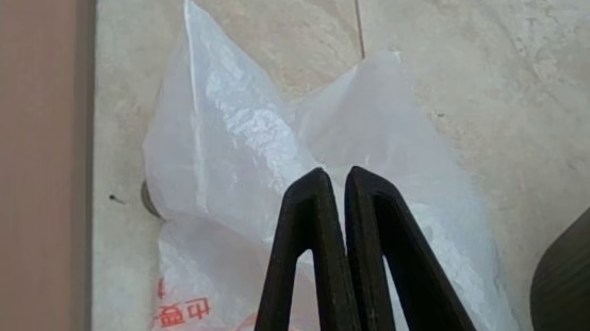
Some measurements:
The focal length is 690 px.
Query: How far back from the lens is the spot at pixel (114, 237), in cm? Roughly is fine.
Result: 69 cm
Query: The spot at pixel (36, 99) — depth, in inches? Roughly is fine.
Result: 22 in
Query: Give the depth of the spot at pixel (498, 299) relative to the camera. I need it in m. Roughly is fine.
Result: 0.54 m
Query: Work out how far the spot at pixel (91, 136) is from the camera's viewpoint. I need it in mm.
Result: 727 mm
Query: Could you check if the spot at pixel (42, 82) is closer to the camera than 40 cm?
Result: No
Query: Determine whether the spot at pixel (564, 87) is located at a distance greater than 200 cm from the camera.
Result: No
